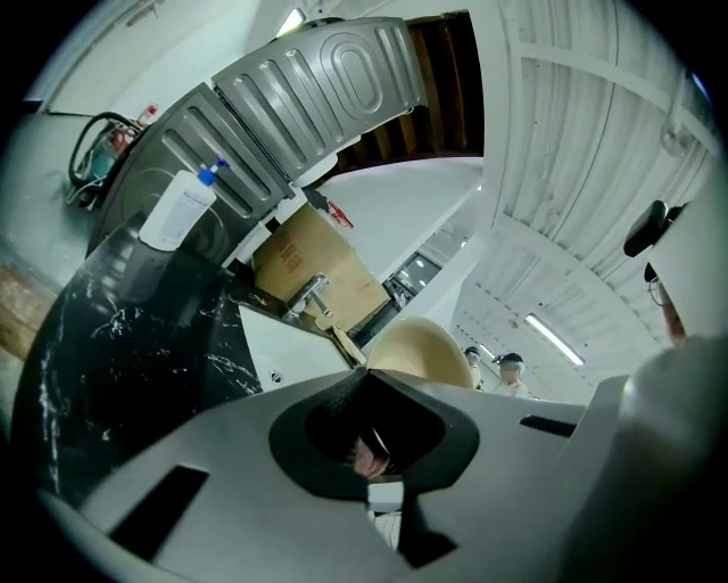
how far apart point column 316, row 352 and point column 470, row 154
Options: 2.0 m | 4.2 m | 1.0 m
2.0 m
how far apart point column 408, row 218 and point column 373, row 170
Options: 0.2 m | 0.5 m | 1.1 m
1.1 m
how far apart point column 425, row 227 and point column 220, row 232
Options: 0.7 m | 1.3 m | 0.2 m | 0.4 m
1.3 m
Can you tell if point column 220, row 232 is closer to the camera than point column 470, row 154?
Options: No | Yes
Yes
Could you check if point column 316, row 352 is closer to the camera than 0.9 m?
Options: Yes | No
Yes
